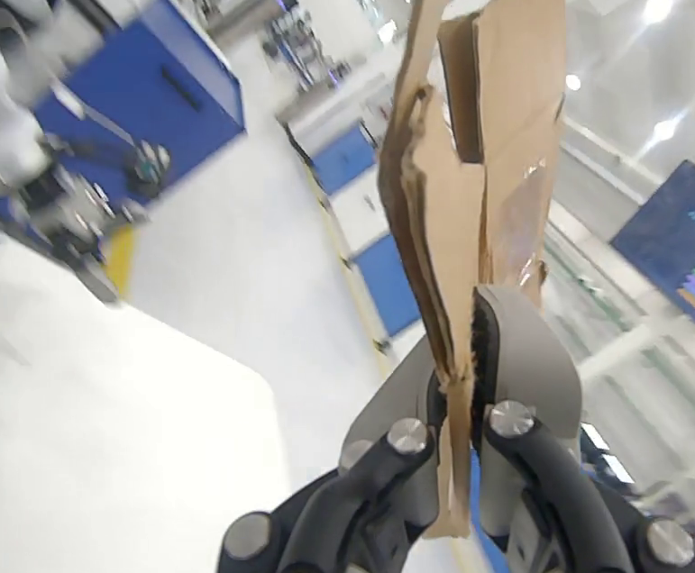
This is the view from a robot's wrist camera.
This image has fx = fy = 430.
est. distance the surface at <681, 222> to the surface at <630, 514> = 13 ft
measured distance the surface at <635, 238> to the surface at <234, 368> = 11 ft
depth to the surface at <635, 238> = 10 ft
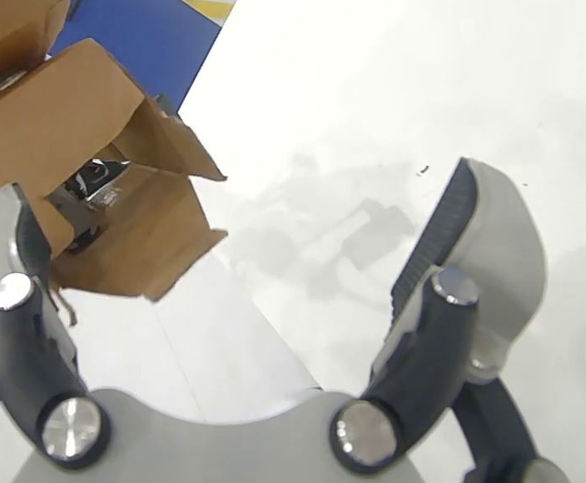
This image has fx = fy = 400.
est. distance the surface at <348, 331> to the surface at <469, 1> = 1 ft
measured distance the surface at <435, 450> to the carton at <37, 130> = 1 ft
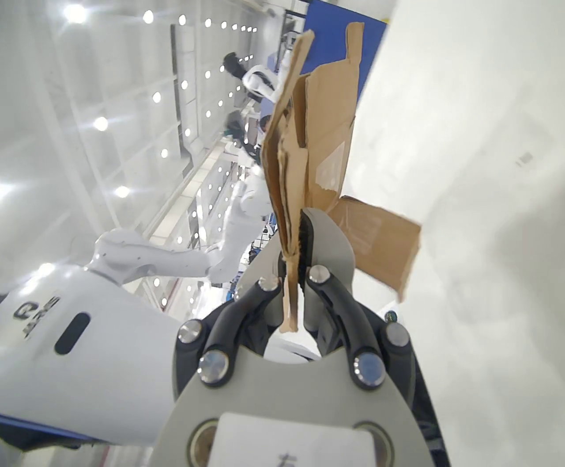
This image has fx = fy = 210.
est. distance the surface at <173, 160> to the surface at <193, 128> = 4 ft
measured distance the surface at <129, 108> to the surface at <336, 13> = 16 ft
